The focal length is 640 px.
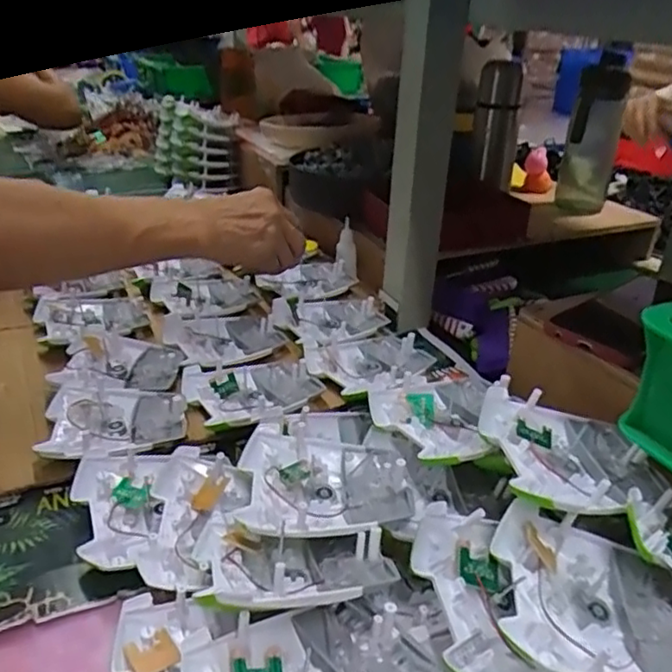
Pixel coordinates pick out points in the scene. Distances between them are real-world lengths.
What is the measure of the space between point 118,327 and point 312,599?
40.6 centimetres

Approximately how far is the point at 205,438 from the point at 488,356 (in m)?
0.306

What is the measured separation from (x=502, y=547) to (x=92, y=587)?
0.811 feet

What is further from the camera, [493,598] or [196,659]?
[493,598]

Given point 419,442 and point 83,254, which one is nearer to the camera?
point 419,442

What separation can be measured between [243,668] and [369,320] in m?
0.417

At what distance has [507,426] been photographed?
1.354 ft

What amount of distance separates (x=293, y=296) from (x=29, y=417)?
0.302m

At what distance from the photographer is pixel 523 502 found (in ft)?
1.197

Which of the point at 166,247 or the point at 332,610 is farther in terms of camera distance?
the point at 166,247

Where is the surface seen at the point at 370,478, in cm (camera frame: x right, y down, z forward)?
(2.2, 9.3, 41.9)

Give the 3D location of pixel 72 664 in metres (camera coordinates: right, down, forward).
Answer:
(-0.145, 0.181, 0.352)

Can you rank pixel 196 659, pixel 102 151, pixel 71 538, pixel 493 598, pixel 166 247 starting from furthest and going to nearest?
pixel 102 151 > pixel 166 247 > pixel 71 538 > pixel 493 598 > pixel 196 659

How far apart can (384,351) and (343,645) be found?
0.334 metres

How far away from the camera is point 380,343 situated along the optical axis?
636 mm

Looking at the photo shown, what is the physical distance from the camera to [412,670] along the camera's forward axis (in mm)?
316

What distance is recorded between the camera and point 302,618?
0.348 metres

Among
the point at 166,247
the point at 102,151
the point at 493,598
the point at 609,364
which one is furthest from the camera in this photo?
the point at 102,151

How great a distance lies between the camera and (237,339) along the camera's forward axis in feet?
2.093

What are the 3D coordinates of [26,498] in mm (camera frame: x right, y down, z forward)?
(-221, 116, 457)

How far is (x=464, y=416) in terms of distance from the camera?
1.532ft

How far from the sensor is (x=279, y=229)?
0.626 m

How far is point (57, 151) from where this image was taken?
118.6 cm
